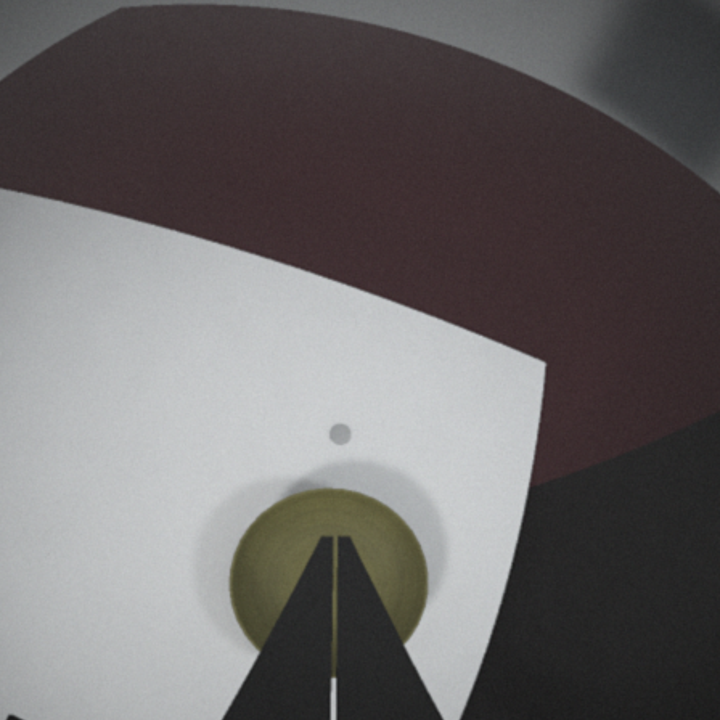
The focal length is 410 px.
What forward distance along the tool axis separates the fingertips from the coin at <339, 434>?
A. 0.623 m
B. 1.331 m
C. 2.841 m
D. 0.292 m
D

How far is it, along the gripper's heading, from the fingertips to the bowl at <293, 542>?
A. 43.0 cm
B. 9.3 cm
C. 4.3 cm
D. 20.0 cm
D

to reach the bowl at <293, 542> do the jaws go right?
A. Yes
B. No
B

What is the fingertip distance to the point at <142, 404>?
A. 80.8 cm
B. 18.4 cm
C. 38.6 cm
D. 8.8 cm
C

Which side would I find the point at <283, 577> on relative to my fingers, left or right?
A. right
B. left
B

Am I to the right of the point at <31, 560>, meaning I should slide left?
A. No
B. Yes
B

